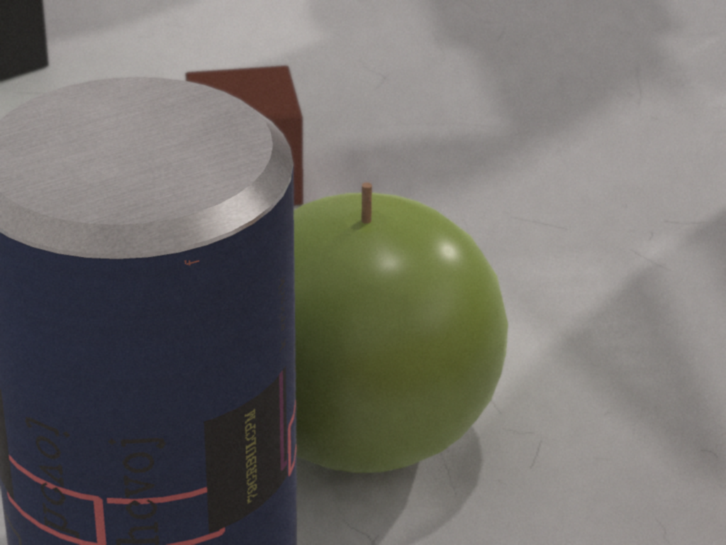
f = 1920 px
Euclidean distance the surface at [108, 200] to the surface at [249, 446] = 0.064 m
real distance the surface at [199, 152] to the surface at [92, 498] = 0.075 m
farther from lens, the surface at [41, 362] or the surface at [265, 94] = The surface at [265, 94]
camera range to the surface at [199, 152] = 0.382 m
